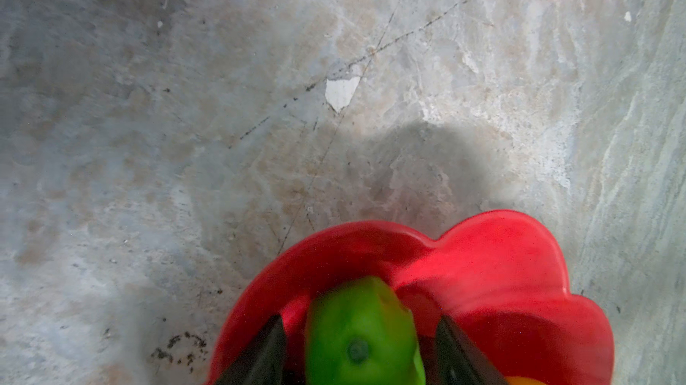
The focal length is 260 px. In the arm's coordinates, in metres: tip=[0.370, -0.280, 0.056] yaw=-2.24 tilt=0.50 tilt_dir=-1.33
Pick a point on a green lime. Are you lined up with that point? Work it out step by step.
Green lime: at (363, 339)
Going straight down, the gripper lands at: (357, 328)
Error right in the picture ≈ -0.002 m
Error up in the picture ≈ 0.004 m
Picture right, in the arm's axes = (cos(yaw), sin(yaw)) = (cos(-2.24), sin(-2.24)) = (-0.620, -0.784)
Picture up, in the arm's axes = (-sin(yaw), cos(yaw)) = (0.784, -0.620)
Move = error right × picture right + error up × picture up = -0.002 × (-0.620, -0.784) + 0.004 × (0.784, -0.620) = (0.004, -0.001) m
Target = tip + move = (0.370, -0.280) + (0.004, -0.001) = (0.374, -0.281) m
Length of the move = √(0.004² + (-0.001)²) = 0.004 m
Lined up (within 0.02 m)? 0.004 < 0.02, so yes
